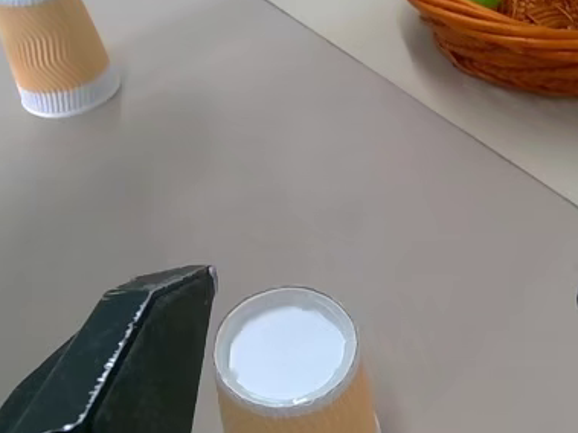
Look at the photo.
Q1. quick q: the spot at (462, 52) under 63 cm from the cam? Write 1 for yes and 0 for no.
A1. 1

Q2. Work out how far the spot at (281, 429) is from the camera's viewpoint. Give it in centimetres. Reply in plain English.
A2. Along the camera's viewing axis, the spot at (281, 429) is 19.9 cm out.

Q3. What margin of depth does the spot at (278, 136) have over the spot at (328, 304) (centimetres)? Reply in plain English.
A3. Along the viewing axis, the spot at (278, 136) lies beyond the spot at (328, 304) by 20.1 cm.

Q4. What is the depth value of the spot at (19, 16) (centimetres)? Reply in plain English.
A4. The range from the camera to the spot at (19, 16) is 40.9 cm.

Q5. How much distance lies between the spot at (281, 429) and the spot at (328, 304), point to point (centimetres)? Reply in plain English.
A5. A string stretched from the spot at (281, 429) to the spot at (328, 304) would measure 4.7 cm.

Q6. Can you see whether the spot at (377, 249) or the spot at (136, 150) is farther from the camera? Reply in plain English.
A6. Given the spot at (377, 249) and the spot at (136, 150), the farther one from the lens is the spot at (136, 150).

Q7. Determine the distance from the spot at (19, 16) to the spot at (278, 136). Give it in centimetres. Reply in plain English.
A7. Measured in 3D, the distance from the spot at (19, 16) to the spot at (278, 136) is 17.8 cm.

